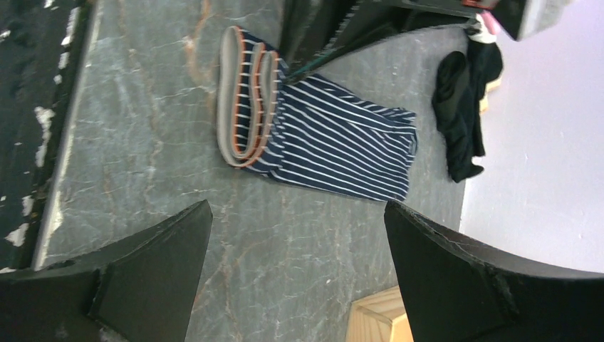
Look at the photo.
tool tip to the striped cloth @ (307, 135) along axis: 9 centimeters
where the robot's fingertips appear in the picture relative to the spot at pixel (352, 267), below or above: above
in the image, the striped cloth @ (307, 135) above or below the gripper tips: above
